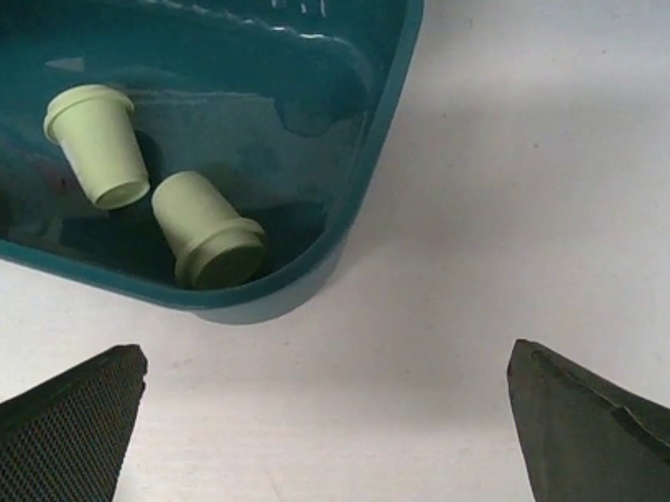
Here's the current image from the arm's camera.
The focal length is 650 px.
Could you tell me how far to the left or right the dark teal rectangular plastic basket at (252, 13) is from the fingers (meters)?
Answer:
left 0.028
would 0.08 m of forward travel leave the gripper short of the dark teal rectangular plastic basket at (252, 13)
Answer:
yes
